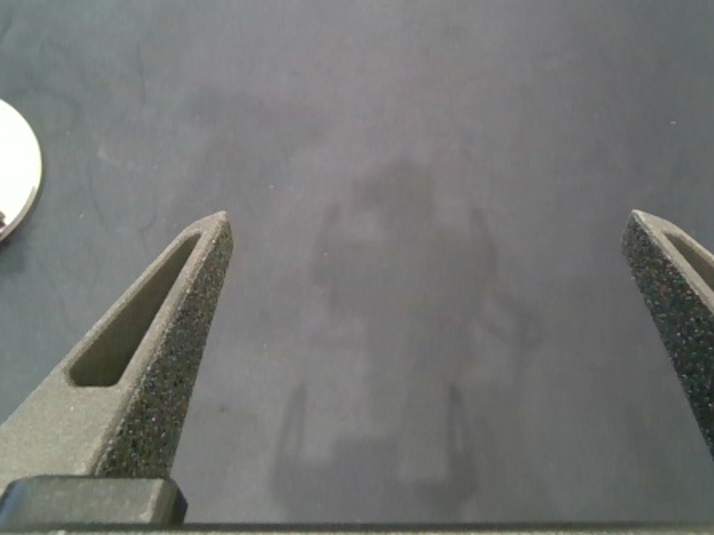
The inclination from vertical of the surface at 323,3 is 90 deg.
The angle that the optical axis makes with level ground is 75 deg.
